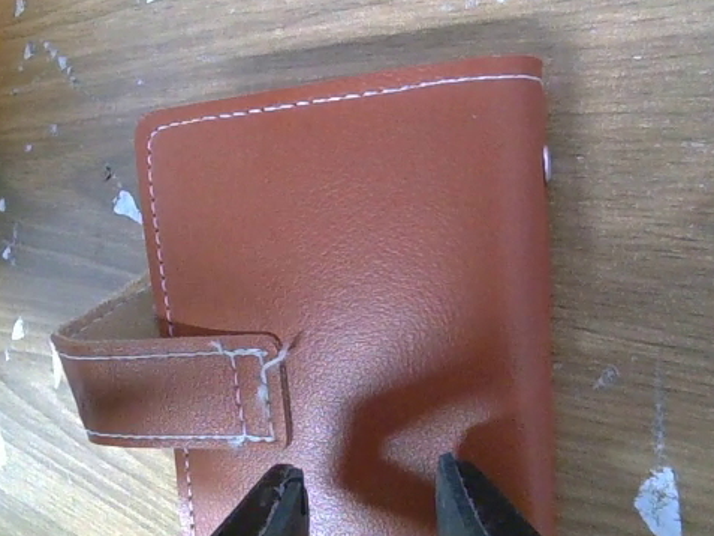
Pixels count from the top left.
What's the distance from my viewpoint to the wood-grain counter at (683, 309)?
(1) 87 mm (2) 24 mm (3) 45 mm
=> 1
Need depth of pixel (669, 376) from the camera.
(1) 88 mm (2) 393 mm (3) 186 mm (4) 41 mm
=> 1
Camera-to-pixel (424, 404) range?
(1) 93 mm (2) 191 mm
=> 1
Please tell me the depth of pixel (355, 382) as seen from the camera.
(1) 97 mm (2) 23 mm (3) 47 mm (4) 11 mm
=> 1
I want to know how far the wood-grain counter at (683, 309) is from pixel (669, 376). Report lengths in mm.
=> 11 mm
